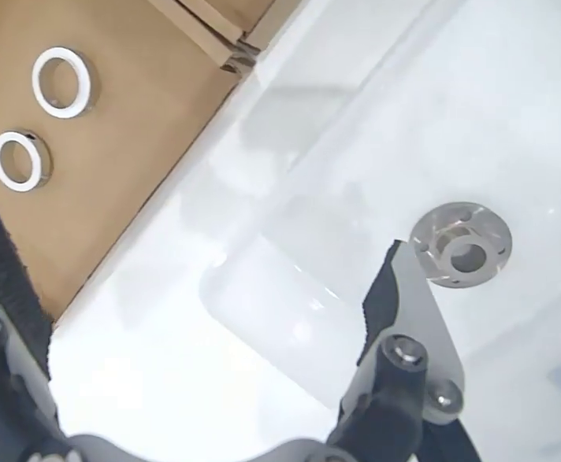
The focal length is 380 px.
Question: Tell me whether the point at 76,225 is closer to the camera than the point at 228,441. True or false?
Answer: True

Question: I want to know how far the point at 144,378 is from the camera. Roughly is fine. Use a full sentence.
Answer: The point at 144,378 lies at roughly 34cm from the camera.

Question: Which is the closer of the two, the point at 491,435 or the point at 484,245? Use a full sentence.
Answer: Between the point at 491,435 and the point at 484,245, the one that comes first in depth is the point at 484,245.

Question: By how much does the camera's distance to the point at 174,375 exceed its distance to the point at 381,153? Roughly is fine. Use a full sentence.
Answer: The depth of the point at 174,375 exceeds that of the point at 381,153 by 8cm.

Question: Length of the straight line joining the point at 228,441 and the point at 144,378? Roughly is fine. Use a full sentence.
Answer: The point at 144,378 lies at a distance from the point at 228,441 of about 10cm.

